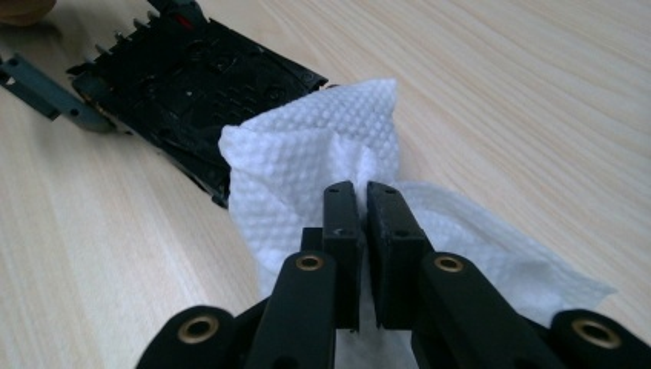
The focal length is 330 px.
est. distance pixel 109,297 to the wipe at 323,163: 10.0 centimetres
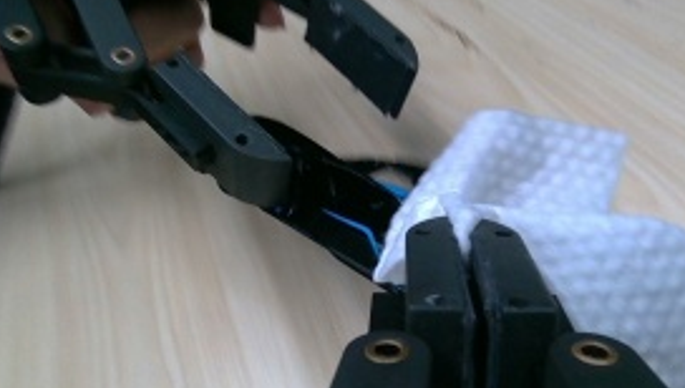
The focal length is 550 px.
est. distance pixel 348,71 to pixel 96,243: 15.7 centimetres
